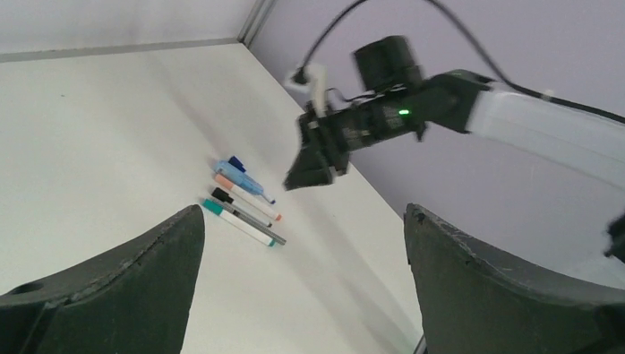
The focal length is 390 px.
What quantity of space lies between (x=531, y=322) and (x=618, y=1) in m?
0.715

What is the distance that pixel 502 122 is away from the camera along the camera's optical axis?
1.306ft

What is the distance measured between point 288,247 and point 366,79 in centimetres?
28.6

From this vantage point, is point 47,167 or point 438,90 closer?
point 438,90

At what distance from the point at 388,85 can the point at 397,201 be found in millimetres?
439

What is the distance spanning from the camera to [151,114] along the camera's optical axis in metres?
0.615

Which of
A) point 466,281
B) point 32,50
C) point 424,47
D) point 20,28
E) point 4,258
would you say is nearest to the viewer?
point 466,281

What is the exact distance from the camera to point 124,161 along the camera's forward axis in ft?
1.758

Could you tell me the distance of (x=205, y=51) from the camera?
0.795m

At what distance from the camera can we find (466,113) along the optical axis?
0.417 metres

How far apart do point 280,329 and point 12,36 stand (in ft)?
1.822

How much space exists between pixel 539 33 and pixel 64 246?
75.7 centimetres

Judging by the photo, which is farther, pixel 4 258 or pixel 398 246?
pixel 398 246

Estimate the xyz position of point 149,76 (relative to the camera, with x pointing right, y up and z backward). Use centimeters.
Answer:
(-28.6, 17.6, -66.2)

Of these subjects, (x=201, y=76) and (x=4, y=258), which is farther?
(x=201, y=76)

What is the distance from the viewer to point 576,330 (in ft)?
0.182

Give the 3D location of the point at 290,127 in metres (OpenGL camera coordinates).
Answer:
(-0.046, 0.103, -0.801)

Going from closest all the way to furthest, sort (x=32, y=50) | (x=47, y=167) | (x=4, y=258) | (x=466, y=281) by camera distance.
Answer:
(x=466, y=281)
(x=4, y=258)
(x=47, y=167)
(x=32, y=50)

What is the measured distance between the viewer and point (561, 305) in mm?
59

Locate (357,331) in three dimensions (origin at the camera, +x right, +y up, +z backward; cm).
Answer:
(6.7, -23.0, -58.2)

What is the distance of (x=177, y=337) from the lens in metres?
0.119

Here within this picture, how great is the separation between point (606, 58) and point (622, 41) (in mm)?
29

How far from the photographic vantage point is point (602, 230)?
2.232ft
